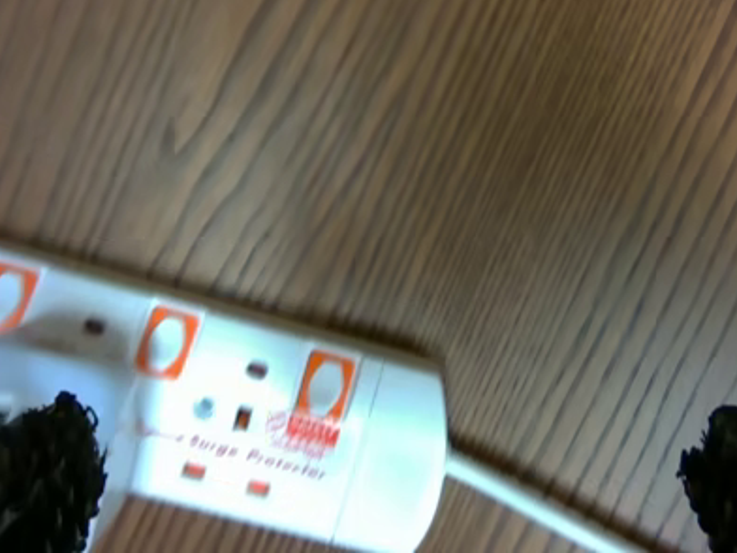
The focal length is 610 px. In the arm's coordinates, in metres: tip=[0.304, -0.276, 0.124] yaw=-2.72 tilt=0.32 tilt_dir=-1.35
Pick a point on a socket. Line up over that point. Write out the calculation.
Socket: at (153, 384)
Going straight down, the gripper lands at: (388, 267)
Offset right in the image ≈ -0.077 m
Offset up in the image ≈ -0.032 m
Image right, in the arm's axes = (cos(yaw), sin(yaw)) = (cos(-2.72), sin(-2.72)) = (-0.912, -0.409)
Image up, in the arm's axes = (-sin(yaw), cos(yaw)) = (0.409, -0.912)
Move = offset right * image right + offset up * image up = -0.077 * (-0.912, -0.409) + (-0.032) * (0.409, -0.912) = (0.057, 0.061) m
New position = tip + move = (0.304, -0.276) + (0.057, 0.061) = (0.361, -0.215) m
Distance to move = sqrt(0.057^2 + 0.061^2) = 0.083 m
Lined up before the move (within 0.02 m)? 0.083 >= 0.02, so no
